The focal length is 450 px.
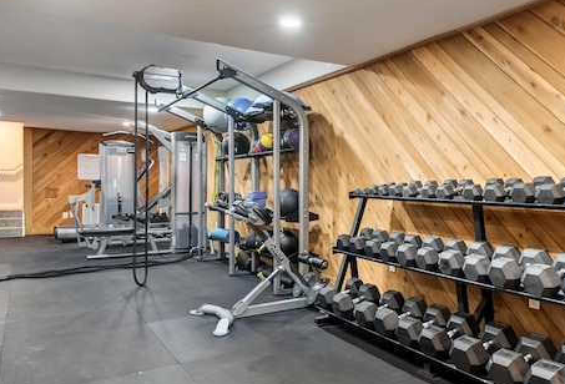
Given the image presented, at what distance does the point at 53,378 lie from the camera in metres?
2.68

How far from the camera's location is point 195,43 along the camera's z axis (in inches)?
177

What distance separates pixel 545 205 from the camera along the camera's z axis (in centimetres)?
215

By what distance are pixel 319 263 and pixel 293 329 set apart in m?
0.58

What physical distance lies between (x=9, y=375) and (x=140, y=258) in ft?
13.3

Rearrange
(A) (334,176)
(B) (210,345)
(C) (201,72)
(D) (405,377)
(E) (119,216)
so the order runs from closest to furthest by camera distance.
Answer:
(D) (405,377) < (B) (210,345) < (A) (334,176) < (C) (201,72) < (E) (119,216)

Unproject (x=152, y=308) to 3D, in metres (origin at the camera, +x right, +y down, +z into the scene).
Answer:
(-1.14, 1.03, 4.07)

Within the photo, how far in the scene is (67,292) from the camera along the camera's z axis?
4.71m

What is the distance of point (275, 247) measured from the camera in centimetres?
410

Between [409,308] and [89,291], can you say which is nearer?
[409,308]

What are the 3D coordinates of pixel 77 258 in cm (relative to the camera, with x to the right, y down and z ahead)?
(-297, 97, 679)

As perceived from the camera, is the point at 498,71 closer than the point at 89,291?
Yes

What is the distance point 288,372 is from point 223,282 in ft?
8.17

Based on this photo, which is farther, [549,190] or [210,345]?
[210,345]

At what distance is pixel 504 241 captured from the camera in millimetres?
2726

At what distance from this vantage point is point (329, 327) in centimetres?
350

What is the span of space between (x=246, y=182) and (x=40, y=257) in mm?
3324

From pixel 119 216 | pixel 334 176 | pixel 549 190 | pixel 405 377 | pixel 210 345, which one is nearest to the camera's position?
pixel 549 190

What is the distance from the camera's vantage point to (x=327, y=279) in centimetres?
390

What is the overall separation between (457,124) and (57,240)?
781 cm

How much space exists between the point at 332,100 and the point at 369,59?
74cm

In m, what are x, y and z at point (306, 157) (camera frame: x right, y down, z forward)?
(0.23, -0.33, 4.27)

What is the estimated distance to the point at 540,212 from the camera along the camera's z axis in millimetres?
2517
